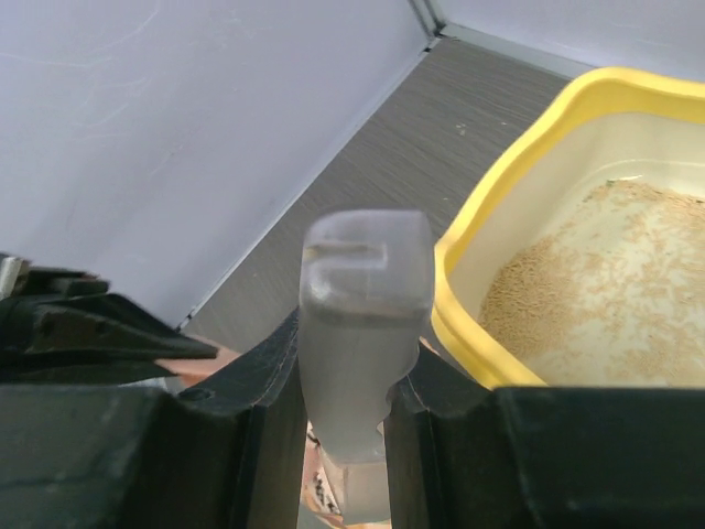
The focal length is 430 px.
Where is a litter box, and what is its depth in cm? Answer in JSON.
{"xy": [571, 254], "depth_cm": 43.0}
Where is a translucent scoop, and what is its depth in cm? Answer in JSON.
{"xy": [366, 294], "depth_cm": 8.5}
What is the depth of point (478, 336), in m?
0.304
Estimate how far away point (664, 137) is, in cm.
35.8
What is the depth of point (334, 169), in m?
0.680
